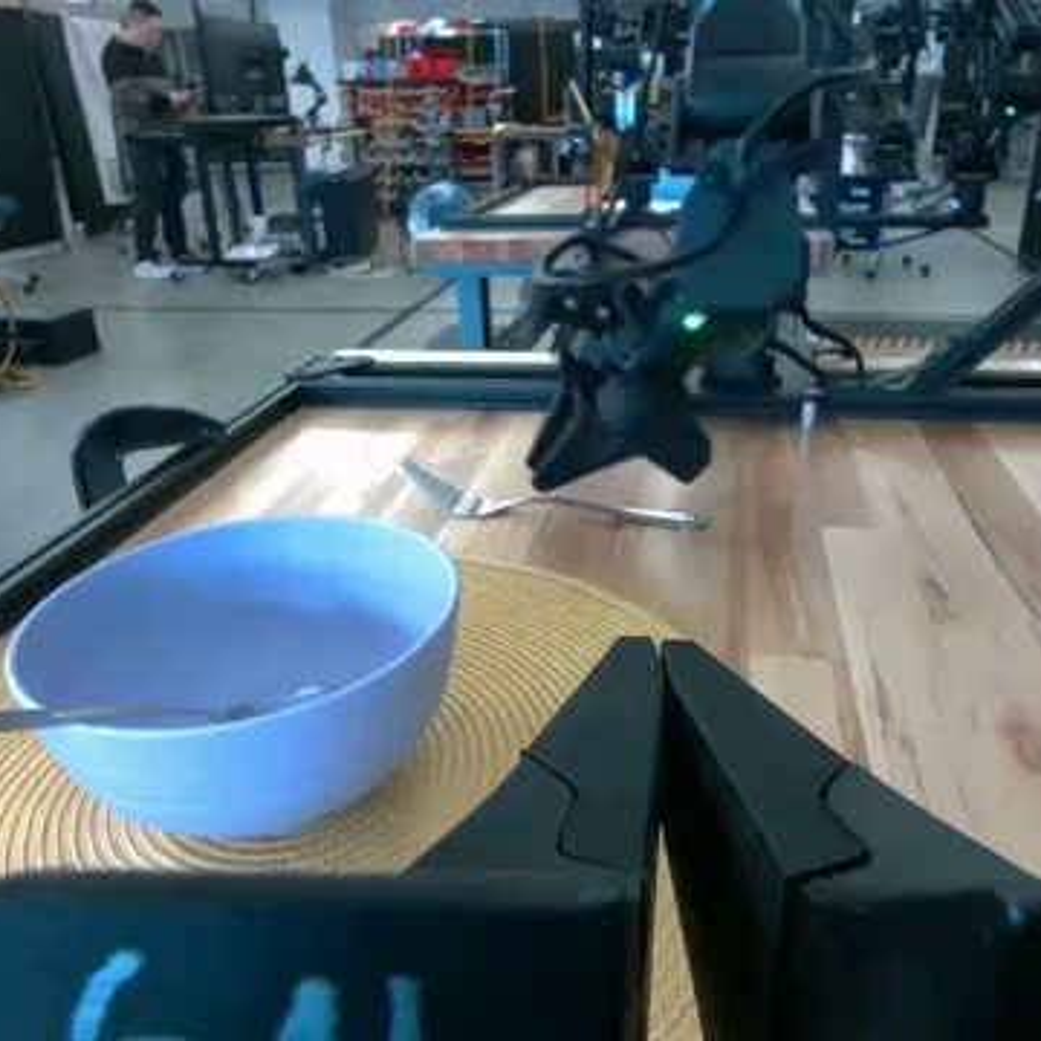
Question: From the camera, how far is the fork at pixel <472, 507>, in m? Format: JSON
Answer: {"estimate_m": 0.636}

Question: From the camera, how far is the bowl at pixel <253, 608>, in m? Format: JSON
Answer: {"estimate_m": 0.413}

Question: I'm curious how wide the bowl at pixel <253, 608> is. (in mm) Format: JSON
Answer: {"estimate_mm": 145}

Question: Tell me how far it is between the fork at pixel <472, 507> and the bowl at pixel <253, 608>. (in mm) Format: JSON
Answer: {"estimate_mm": 240}

